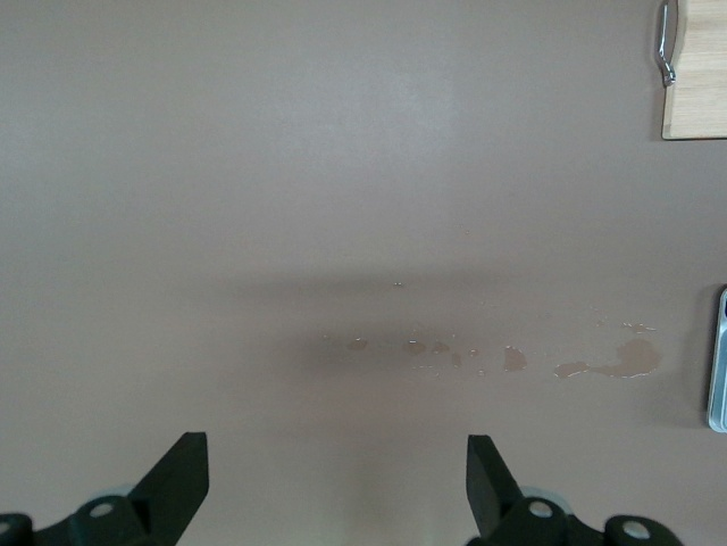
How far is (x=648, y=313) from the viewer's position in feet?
1.87

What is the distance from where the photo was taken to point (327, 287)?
56.6 centimetres

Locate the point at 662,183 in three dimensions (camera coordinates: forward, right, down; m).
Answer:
(0.535, 0.362, -0.115)

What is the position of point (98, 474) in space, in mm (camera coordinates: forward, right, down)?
(627, -386, 283)

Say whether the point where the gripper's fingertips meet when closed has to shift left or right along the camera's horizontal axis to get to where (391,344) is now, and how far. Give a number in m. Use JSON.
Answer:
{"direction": "right", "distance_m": 0.042}

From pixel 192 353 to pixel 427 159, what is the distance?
39.5 cm

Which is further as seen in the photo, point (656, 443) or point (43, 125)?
point (656, 443)

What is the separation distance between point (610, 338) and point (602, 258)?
0.11 m

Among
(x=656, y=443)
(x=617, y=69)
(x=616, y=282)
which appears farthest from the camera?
(x=656, y=443)

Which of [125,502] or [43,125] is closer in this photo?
[125,502]

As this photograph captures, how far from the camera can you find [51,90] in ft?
1.70

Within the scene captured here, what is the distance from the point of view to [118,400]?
0.60 meters

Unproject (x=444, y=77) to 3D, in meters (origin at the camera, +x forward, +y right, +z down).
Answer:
(0.512, 0.091, -0.233)

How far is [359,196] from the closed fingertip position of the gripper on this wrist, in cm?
41.1

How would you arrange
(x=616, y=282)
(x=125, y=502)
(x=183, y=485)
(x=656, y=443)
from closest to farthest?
(x=125, y=502), (x=183, y=485), (x=616, y=282), (x=656, y=443)

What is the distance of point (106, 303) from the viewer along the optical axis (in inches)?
22.58

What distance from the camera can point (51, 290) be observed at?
1.872 ft

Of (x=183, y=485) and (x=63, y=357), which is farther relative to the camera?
(x=63, y=357)

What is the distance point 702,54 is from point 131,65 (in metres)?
0.66

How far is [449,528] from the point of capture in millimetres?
639

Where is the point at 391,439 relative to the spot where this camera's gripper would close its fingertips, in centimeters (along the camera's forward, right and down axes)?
(44.6, 4.4, 16.2)

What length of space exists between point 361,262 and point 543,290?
23.6 centimetres

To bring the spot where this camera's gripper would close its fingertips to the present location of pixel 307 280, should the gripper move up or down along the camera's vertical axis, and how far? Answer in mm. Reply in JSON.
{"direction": "up", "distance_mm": 59}

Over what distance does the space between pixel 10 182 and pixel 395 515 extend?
0.68 metres

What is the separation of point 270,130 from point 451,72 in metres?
0.22

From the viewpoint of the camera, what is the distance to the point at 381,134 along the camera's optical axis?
1.725 feet

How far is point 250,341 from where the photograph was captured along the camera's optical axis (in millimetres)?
583
